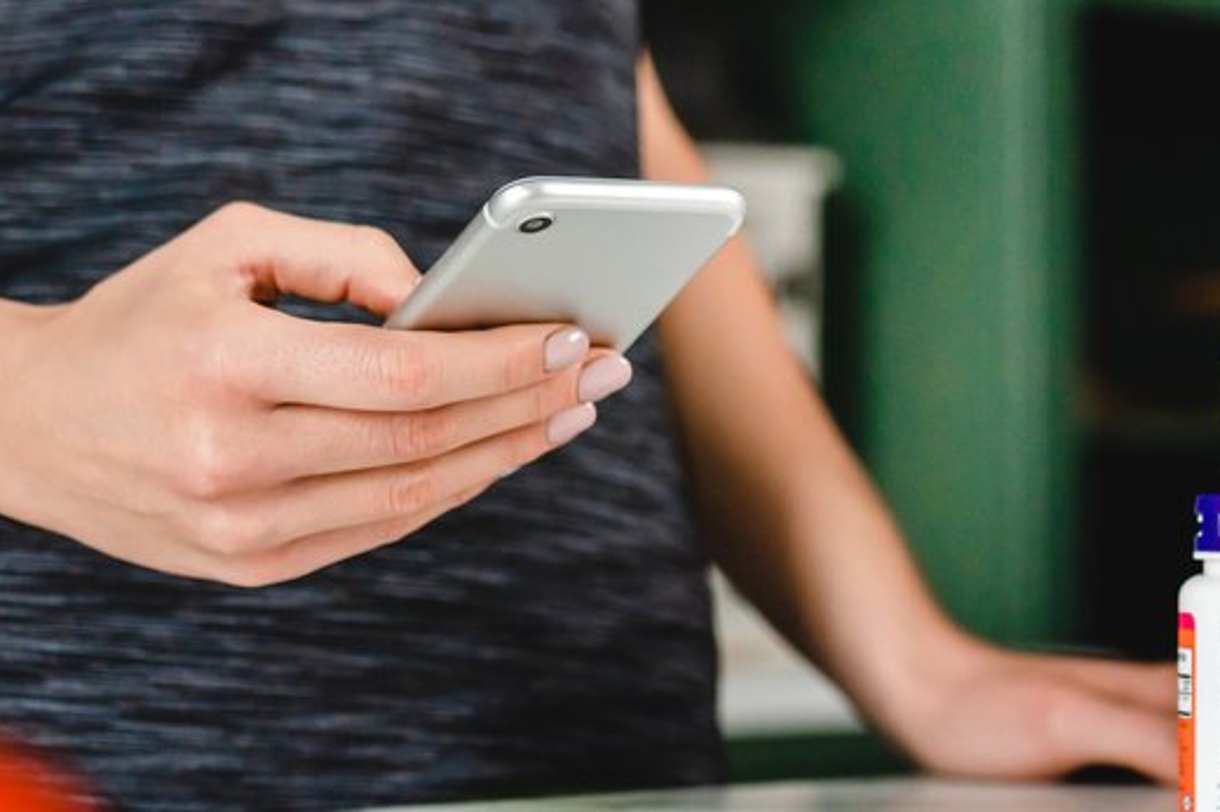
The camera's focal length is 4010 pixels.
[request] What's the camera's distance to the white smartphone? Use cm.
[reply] ~97.9 centimetres
